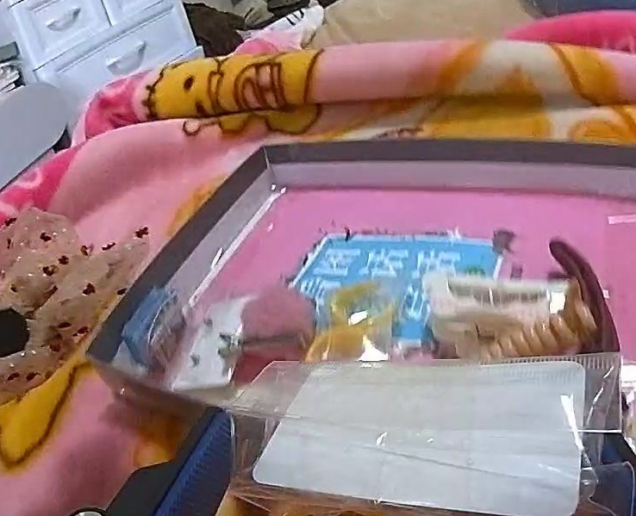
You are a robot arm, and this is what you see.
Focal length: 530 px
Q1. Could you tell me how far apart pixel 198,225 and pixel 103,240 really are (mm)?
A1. about 145mm

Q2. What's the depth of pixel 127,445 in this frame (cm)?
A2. about 27cm

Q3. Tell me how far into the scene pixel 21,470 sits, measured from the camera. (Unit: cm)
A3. about 27cm

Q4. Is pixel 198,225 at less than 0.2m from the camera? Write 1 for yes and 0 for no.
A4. 0

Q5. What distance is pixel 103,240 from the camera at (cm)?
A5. about 46cm

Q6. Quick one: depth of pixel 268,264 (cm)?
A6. about 36cm

